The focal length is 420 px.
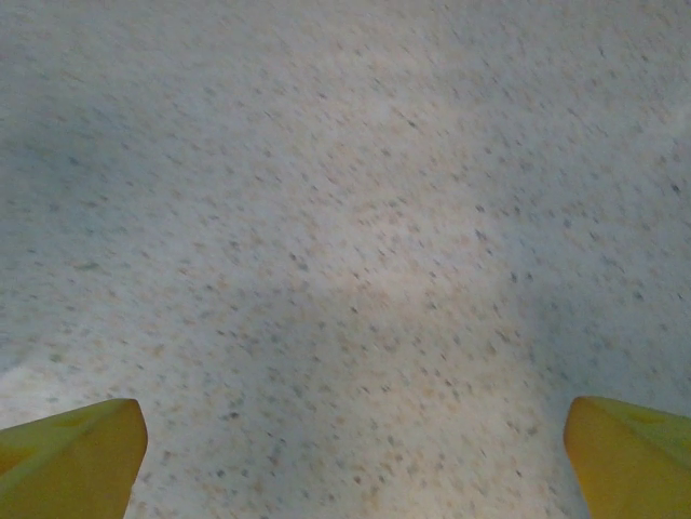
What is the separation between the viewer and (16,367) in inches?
6.85

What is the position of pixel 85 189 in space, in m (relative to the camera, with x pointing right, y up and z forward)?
(-0.138, 0.039, 0.222)

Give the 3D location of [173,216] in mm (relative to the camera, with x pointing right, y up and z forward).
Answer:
(-87, 23, 211)

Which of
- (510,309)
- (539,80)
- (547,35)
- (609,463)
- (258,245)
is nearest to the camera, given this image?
(609,463)

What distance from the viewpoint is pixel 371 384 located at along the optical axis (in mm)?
166

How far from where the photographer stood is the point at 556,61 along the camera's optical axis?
0.264 meters

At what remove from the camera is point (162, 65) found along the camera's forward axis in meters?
0.274

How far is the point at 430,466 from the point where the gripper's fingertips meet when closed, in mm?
75

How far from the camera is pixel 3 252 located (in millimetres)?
203

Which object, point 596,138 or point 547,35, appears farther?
point 547,35

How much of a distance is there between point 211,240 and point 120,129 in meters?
0.104

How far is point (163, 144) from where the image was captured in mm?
237

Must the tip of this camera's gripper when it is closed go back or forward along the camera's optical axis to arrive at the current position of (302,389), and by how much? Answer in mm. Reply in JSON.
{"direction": "forward", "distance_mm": 73}

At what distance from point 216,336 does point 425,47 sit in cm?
22.5

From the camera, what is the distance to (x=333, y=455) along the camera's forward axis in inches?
6.04

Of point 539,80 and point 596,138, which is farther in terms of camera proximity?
point 539,80

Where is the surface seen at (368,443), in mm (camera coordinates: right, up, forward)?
(8, -66, 155)

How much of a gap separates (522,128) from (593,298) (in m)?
0.106

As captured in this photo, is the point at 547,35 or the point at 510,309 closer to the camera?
the point at 510,309

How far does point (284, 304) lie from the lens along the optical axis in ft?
0.605

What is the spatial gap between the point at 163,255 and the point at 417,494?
0.489 ft

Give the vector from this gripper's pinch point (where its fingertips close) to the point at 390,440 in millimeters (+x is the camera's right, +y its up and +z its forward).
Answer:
(15, -30, 62)

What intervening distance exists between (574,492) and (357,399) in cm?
8.1

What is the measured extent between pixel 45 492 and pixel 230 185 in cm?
17.2

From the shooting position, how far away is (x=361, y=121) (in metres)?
0.241

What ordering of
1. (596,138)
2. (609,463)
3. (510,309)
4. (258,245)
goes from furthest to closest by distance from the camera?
1. (596,138)
2. (258,245)
3. (510,309)
4. (609,463)

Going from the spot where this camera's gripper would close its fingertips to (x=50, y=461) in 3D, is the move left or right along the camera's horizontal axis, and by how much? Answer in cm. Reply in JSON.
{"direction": "left", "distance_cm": 4.9}
